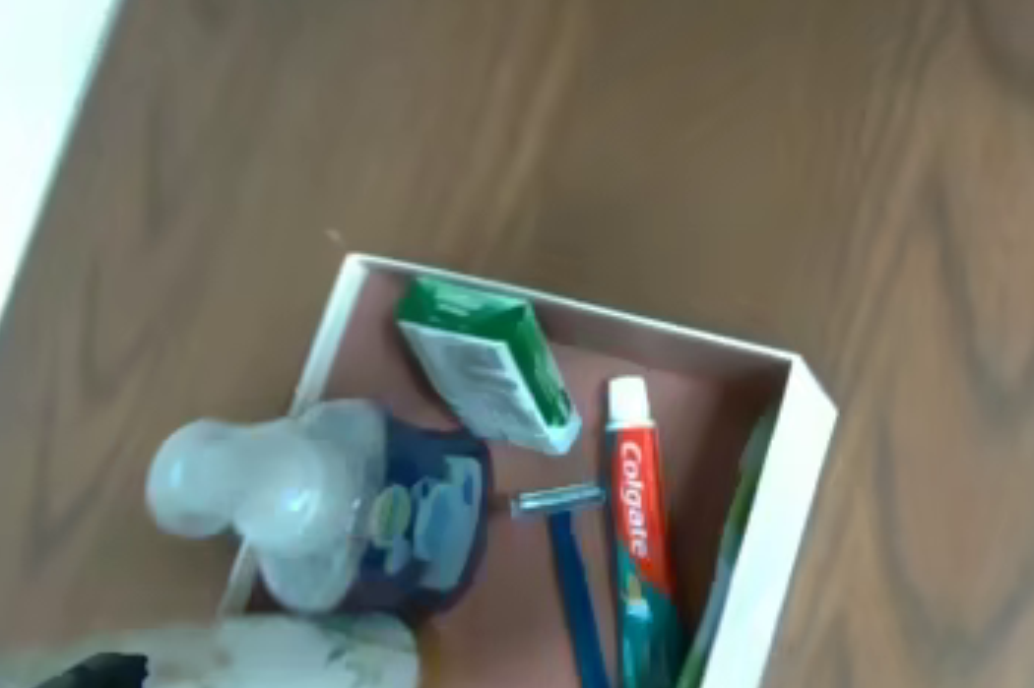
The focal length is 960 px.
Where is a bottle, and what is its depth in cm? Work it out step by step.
Position in the image: (350, 491)
Endpoints: (320, 403), (320, 612)
Span in the image = 612 − 403 = 209 px
Physical span ≈ 7.7 cm
Distance = focal length × physical span / span in the image = 960 × 7.7 / 209 = 35.4 cm
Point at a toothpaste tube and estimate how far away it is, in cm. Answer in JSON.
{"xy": [636, 503], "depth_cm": 39.8}
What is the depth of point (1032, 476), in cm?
36.4
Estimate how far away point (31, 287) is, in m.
0.595
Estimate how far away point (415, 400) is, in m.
0.439
